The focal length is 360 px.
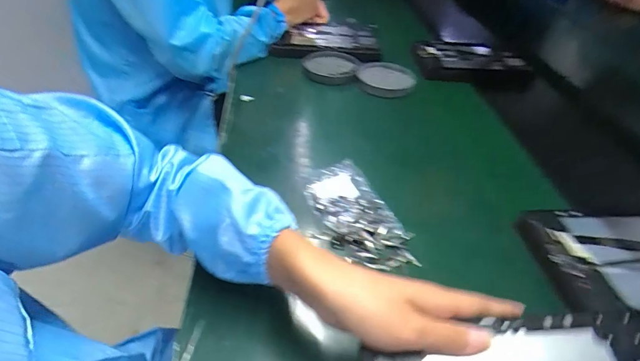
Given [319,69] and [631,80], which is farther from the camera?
[631,80]

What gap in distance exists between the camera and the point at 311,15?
2.976ft

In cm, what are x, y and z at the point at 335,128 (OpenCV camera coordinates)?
(3.1, -9.9, 69.5)

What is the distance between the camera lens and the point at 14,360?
0.675 feet

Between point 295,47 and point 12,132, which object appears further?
point 295,47

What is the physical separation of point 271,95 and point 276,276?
0.517 m

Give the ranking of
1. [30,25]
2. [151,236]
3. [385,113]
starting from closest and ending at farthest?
[151,236], [385,113], [30,25]

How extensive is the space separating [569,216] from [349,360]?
1.110 ft

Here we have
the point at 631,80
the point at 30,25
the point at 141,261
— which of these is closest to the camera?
the point at 30,25

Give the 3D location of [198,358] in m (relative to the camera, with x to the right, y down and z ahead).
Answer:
(-0.107, 0.157, 0.318)

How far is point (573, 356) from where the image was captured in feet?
0.857

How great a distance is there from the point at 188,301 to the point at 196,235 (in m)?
0.082

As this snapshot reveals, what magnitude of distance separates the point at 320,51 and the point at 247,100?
0.230 m

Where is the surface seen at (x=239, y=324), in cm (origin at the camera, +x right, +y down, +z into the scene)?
(-7.8, 13.9, 34.9)

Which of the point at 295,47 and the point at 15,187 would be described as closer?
the point at 15,187

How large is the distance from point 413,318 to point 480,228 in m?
0.268

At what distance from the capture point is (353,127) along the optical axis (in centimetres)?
68.2

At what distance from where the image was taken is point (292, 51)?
0.790 metres

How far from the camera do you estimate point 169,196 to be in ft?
1.107

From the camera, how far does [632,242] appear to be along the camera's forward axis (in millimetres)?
431

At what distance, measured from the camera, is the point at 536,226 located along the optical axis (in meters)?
0.440

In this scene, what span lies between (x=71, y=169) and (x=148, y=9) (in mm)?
545

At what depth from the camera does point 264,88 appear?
76.3 centimetres
